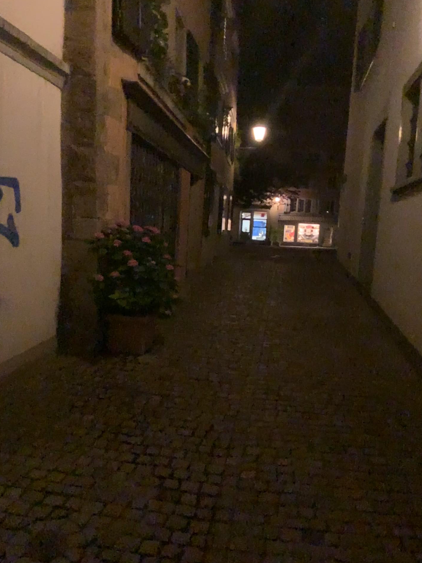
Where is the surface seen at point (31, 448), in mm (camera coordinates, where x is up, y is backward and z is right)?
(-1023, -2900, -1098)

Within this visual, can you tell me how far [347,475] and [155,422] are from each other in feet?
4.38

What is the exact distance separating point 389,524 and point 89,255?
3.36 m

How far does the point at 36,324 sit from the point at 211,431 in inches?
77.2

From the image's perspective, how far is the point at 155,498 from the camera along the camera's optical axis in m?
2.52

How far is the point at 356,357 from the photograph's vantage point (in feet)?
15.8

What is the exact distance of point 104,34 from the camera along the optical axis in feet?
14.8

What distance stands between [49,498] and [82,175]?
2.96 m

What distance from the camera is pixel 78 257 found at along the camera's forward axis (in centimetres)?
452

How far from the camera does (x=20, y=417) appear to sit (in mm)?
3255

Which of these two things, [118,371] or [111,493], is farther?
[118,371]

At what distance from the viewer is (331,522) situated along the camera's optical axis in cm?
235

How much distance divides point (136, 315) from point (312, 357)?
1.83 meters

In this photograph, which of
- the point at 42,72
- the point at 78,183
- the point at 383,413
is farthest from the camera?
the point at 78,183

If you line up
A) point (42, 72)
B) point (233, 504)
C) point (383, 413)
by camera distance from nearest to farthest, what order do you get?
point (233, 504) < point (383, 413) < point (42, 72)

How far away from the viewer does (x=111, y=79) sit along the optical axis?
468 centimetres

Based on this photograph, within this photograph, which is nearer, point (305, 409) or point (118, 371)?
point (305, 409)

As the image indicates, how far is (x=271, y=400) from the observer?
3821 mm

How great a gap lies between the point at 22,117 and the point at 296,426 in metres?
3.16

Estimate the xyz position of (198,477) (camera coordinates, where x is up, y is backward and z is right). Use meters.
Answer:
(-1.13, -2.73, -0.07)

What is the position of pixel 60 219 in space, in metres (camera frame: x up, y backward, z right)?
(0.58, -4.42, -1.41)

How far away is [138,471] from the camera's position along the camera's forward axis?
9.01ft
